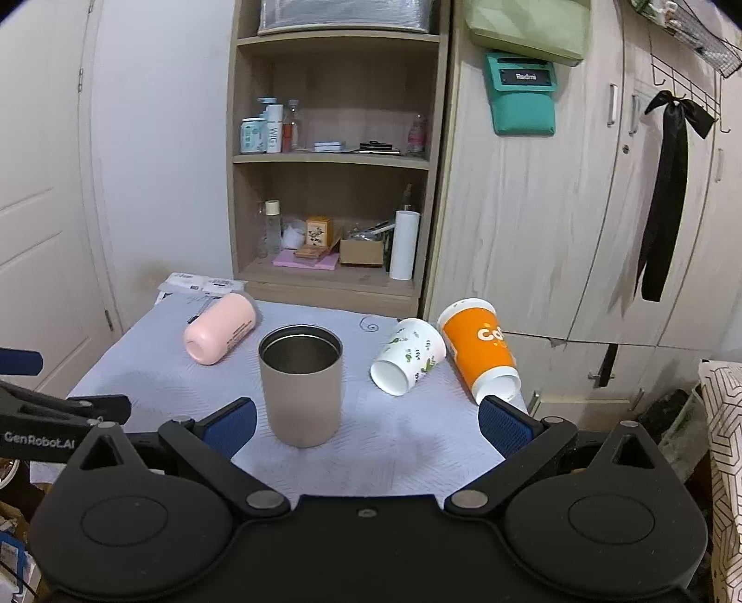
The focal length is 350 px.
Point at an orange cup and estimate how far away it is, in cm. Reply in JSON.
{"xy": [480, 350], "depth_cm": 39.1}
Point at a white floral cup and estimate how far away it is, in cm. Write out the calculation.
Location: (408, 357)
Opposite edges: (374, 383), (435, 329)
Size in pixels = sqrt((435 - 374)**2 + (383 - 329)**2) = 81 px
Actual size ~ 9.7 cm
Depth = focal length * actual size / size in pixels = 350 * 9.7 / 81 = 41.9 cm
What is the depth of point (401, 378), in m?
0.382
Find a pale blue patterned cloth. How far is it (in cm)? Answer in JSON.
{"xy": [408, 445], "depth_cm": 33.4}
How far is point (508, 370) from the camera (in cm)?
36.3
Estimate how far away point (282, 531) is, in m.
0.049
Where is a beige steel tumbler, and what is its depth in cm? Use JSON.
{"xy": [302, 385], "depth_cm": 27.3}
